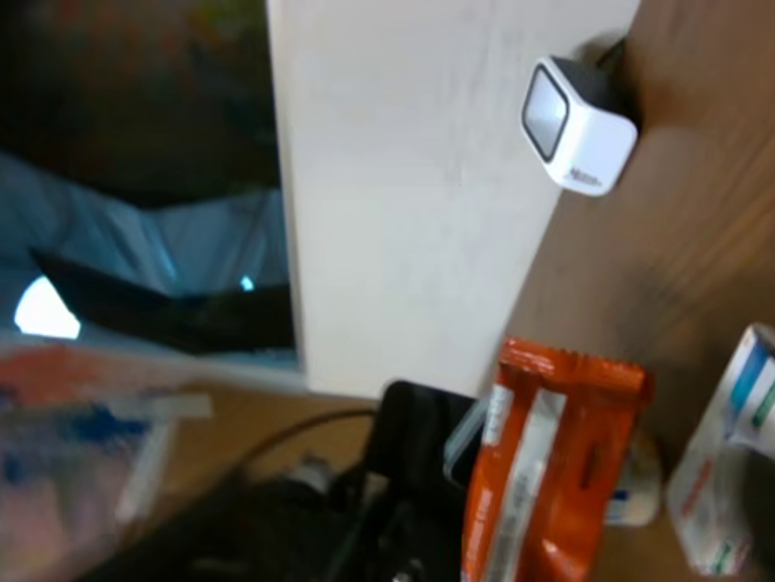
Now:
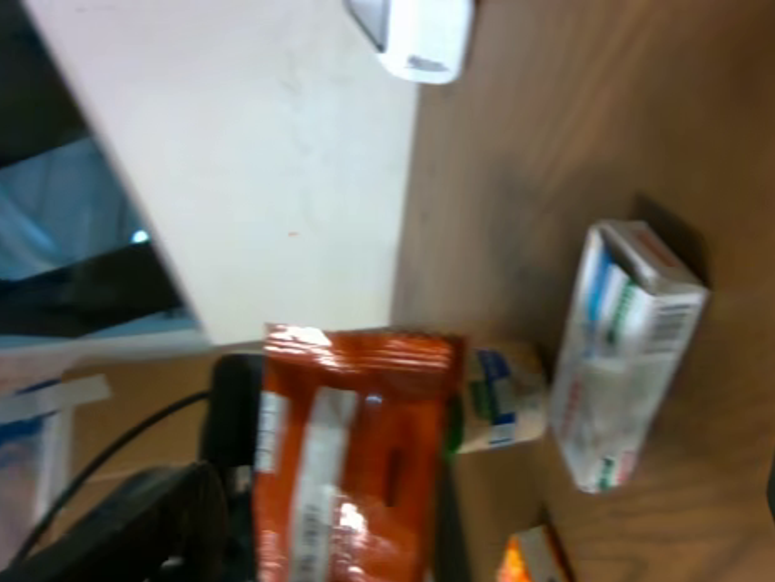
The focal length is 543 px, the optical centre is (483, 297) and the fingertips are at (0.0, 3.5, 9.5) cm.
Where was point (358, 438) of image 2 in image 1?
[566, 430]
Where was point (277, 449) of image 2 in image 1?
[500, 428]
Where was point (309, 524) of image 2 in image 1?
[519, 490]
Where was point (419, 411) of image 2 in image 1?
[614, 417]
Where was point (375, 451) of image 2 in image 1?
[578, 442]
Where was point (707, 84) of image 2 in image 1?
out of view
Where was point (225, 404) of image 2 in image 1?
[388, 422]
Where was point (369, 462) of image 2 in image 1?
[572, 450]
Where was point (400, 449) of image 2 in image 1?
[598, 444]
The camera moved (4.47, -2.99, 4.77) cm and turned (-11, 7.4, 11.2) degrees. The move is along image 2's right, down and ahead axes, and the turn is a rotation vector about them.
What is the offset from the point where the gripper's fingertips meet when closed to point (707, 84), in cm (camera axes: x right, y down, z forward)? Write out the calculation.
In image 1: out of view, so can't triangulate
Estimated depth ~ 18.7 cm
Right of the camera = (x - centre x) * depth / focal length = (707 - 483) * 18.7 / 543 = 7.7 cm
Down from the camera = (y - centre y) * depth / focal length = (84 - 297) * 18.7 / 543 = -7.3 cm
Offset = (right, down, depth) - fingertips = (7.7, -7.3, 18.7) - (0.0, 3.5, 9.5) = (7.7, -10.8, 9.2) cm
Would the fingertips close on that exact spot? no
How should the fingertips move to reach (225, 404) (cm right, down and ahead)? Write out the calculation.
In image 1: (388, 422)
Lens distortion: small
Without the rotation = (388, 422) rotated by (11, -7.4, -11.2) degrees = (334, 341)
Disparity in x = 334 - 225 = 109 px
Pixels from centre = 334 - 483 = -149 px
Depth = (focal length * move right - pixels from centre * move ahead) / disparity = (543 * 4.47 - (-149) * 4.77) / 109 = (2427.21 - (-710.73)) / 109 = 3137.94 / 109 = 28.8 cm
Right of the camera = (x - centre x) * depth / focal length = (225 - 483) * 28.8 / 543 = -13.7 cm
Down from the camera = (y - centre y) * depth / focal length = (404 - 297) * 28.8 / 543 = 5.7 cm
Offset = (right, down, depth) - fingertips = (-13.7, 5.7, 28.8) - (0.0, 3.5, 9.5) = (-13.7, 2.2, 19.3) cm
Would the fingertips close on that exact spot? no
